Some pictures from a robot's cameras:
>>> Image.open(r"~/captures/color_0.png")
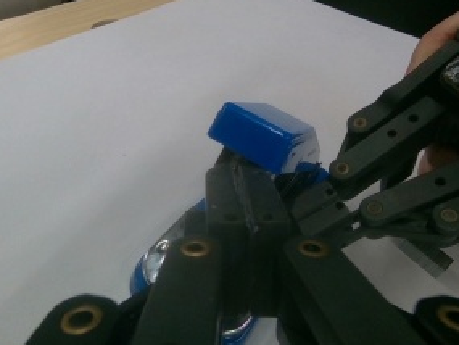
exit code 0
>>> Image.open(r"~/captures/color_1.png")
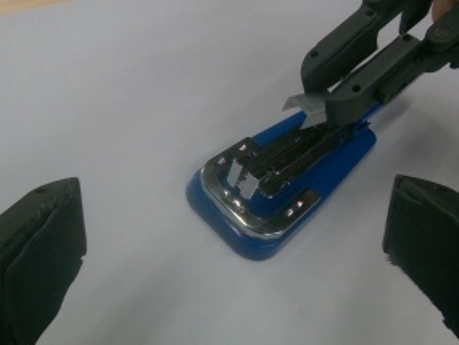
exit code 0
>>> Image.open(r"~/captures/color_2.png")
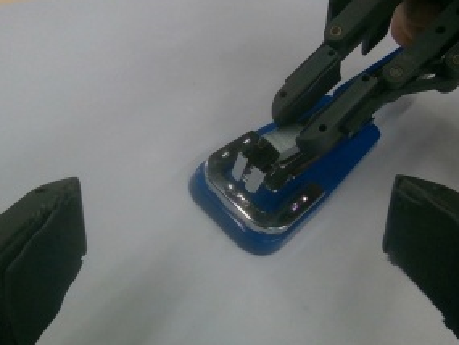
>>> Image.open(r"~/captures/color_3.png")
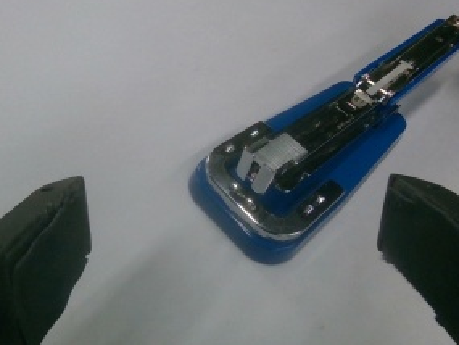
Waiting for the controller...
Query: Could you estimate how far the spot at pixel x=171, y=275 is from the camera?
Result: Approximately 5.4 inches
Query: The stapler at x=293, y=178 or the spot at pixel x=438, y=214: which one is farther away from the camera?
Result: The stapler at x=293, y=178
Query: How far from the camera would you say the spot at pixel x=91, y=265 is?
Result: Approximately 5.2 inches
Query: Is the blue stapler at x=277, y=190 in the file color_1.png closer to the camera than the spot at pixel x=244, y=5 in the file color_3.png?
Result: Yes
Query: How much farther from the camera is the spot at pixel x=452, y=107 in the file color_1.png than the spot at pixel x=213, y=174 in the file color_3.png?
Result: 6.3 inches
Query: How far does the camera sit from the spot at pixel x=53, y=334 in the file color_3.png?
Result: Approximately 4.5 inches
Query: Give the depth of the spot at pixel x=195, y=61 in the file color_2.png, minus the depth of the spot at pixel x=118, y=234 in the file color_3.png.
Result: 4.5 inches
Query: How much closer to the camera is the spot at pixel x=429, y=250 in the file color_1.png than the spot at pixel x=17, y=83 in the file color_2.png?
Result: 4.8 inches
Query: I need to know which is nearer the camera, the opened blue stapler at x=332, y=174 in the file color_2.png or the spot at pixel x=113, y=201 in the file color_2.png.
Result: The spot at pixel x=113, y=201 in the file color_2.png
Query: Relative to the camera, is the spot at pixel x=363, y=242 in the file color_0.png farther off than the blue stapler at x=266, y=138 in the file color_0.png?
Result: Yes
